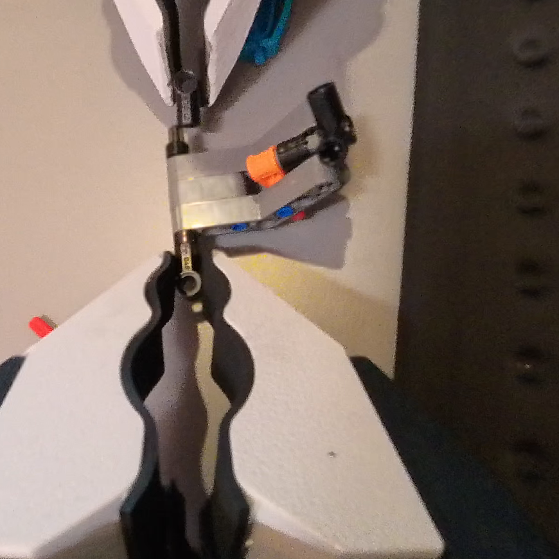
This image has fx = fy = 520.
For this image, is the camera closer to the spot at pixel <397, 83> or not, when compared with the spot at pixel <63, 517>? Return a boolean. False
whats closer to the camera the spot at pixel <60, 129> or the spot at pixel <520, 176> spot at pixel <520, 176>
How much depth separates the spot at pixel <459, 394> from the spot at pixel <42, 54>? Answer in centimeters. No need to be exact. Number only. 5
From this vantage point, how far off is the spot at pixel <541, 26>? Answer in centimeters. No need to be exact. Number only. 16
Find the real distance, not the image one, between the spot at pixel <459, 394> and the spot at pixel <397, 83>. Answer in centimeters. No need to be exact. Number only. 10
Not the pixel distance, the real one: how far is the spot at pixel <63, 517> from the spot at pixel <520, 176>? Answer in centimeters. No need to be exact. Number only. 14
